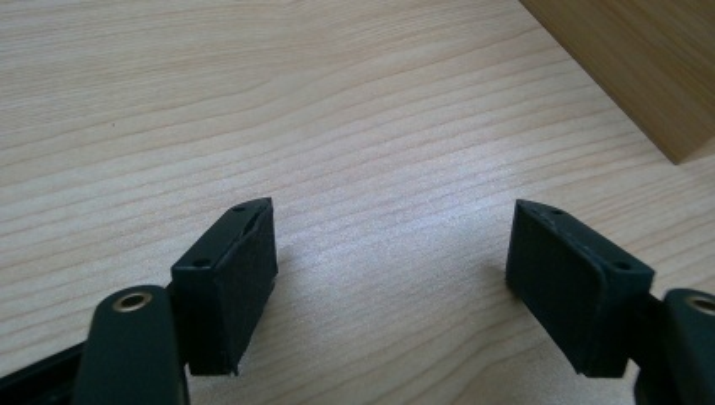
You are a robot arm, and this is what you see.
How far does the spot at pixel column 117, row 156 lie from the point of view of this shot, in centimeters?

Roughly 12.8 cm from the viewpoint.

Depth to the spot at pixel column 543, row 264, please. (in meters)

Estimated at 0.074 m.

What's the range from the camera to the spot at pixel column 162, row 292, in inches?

2.5 in from the camera.

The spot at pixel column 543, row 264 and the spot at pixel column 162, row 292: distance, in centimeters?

~7.2 cm

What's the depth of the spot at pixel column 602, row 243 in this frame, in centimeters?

Around 6.5 cm.

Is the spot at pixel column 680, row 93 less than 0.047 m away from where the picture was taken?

No

